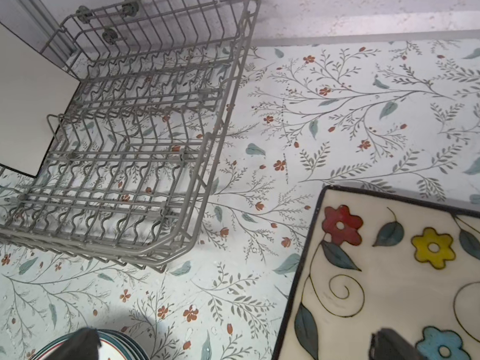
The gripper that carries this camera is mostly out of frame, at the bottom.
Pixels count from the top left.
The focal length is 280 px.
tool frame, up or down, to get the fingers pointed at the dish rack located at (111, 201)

down

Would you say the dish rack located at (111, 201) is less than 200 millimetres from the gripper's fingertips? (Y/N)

N

